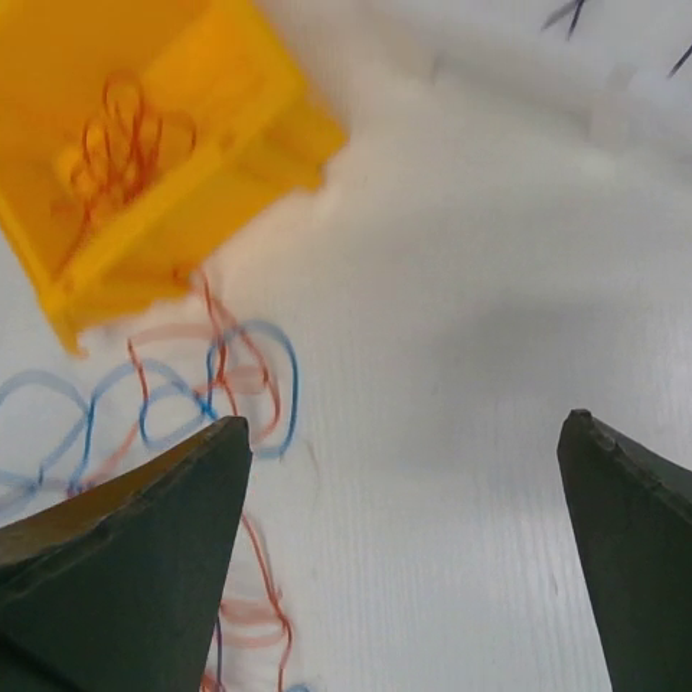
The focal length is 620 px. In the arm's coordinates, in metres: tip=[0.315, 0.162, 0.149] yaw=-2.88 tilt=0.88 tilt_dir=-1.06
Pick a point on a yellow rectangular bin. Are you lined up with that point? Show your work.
Yellow rectangular bin: at (130, 116)
Spot straight below the gripper: (493, 380)
Gap right in the picture ≈ -0.185 m
Gap up in the picture ≈ 0.132 m
Picture right, in the arm's axes = (cos(yaw), sin(yaw)) = (cos(-2.88), sin(-2.88)) = (-0.966, -0.259)
Picture up, in the arm's axes = (-sin(yaw), cos(yaw)) = (0.259, -0.966)
Move = gap right × picture right + gap up × picture up = -0.185 × (-0.966, -0.259) + 0.132 × (0.259, -0.966) = (0.213, -0.080) m
Target = tip + move = (0.315, 0.162) + (0.213, -0.080) = (0.528, 0.082) m
Length of the move = √(0.213² + (-0.080)²) = 0.228 m
Lined up (within 0.02 m)? 0.228 ≥ 0.02, so no
